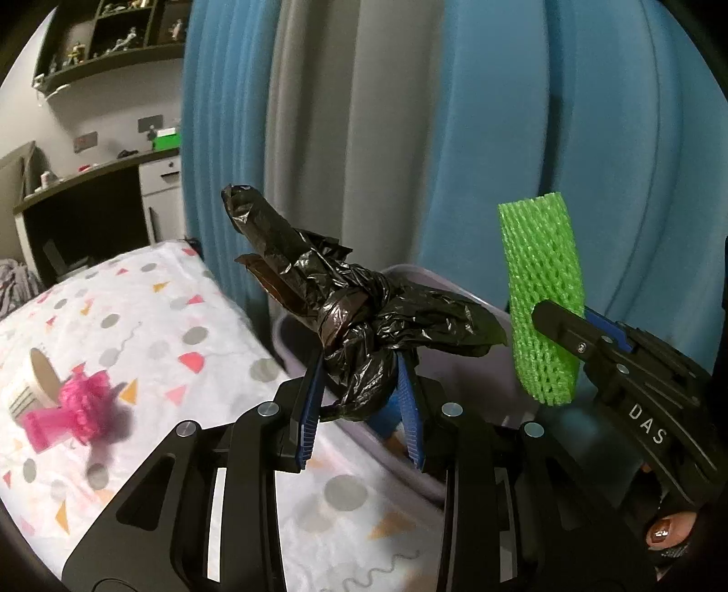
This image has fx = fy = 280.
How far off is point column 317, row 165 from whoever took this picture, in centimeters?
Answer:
That's 37.8 centimeters.
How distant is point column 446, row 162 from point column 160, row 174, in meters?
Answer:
It comes to 1.239 meters.
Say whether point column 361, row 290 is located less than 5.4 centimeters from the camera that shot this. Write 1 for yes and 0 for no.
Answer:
0
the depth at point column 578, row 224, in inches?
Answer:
8.4 inches, roughly.
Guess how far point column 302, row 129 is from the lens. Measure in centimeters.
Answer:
34.5 centimeters, roughly.
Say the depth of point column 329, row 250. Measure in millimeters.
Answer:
That's 141 millimeters.
